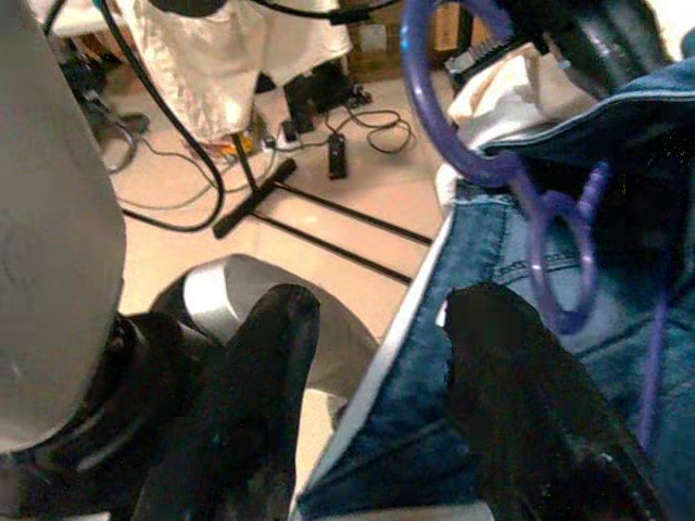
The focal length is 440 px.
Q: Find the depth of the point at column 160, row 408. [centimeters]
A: Around 24.3 cm.
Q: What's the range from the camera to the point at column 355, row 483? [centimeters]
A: The point at column 355, row 483 sits about 17.3 cm away.
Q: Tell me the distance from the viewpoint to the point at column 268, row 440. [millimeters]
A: That's 63 mm.
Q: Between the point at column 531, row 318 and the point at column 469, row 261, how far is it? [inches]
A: Around 6.2 in, point to point.
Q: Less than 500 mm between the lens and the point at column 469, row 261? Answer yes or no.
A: yes
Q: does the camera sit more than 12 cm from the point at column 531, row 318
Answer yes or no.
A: no
